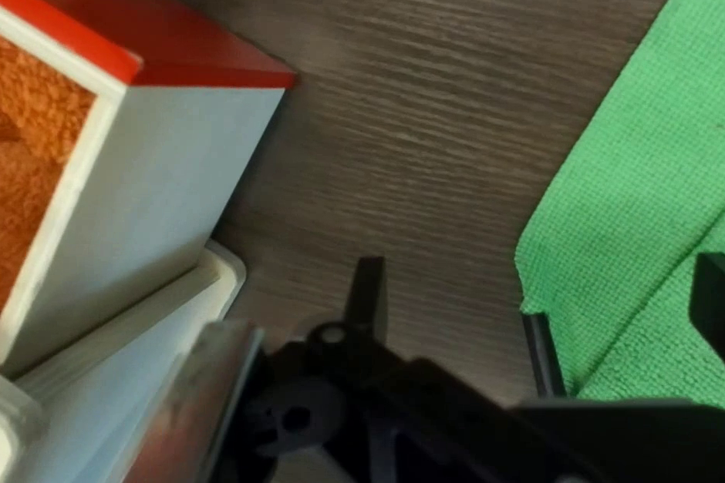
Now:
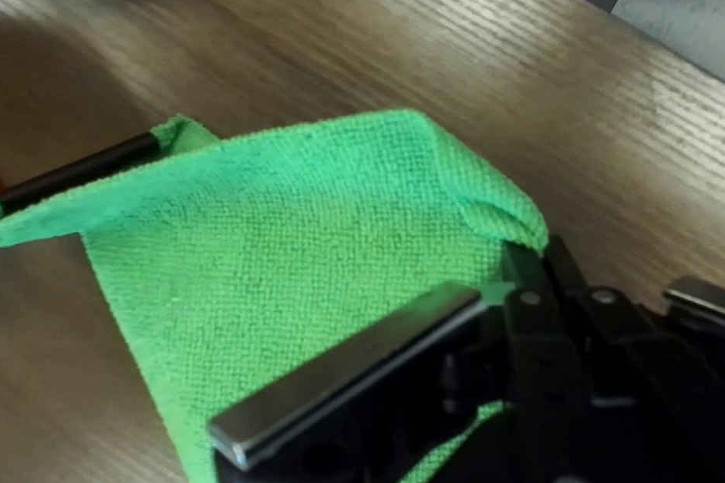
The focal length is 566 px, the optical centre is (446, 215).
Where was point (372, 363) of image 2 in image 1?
on the gripper
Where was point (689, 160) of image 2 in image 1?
out of view
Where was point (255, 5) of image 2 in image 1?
out of view
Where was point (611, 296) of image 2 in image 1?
on the gripper
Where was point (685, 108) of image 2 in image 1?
out of view
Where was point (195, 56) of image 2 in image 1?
out of view
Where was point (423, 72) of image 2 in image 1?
out of view
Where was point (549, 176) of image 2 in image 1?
out of view
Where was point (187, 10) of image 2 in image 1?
out of view
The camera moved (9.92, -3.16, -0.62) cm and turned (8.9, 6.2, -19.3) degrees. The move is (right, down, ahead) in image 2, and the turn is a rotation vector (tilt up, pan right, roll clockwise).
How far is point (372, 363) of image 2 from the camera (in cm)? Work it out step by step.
In image 1: it moves with the camera, so can't triangulate
Estimated depth ≈ 10.0 cm
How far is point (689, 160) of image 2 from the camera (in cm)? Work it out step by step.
In image 1: out of view, so can't triangulate
Estimated depth ≈ 19.3 cm
